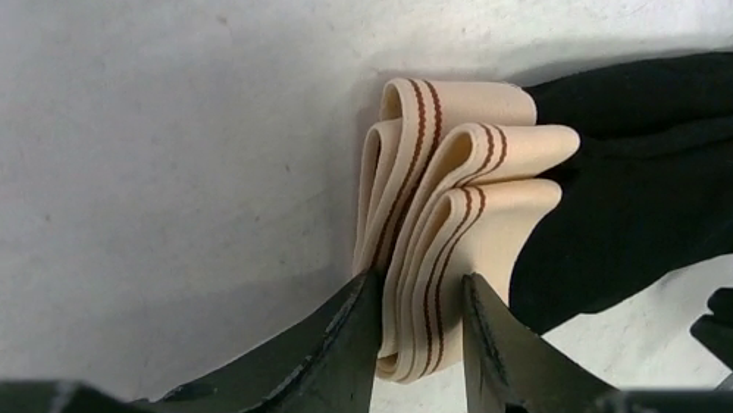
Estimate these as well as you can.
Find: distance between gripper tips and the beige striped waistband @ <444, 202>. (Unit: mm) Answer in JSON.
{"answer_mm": 29}
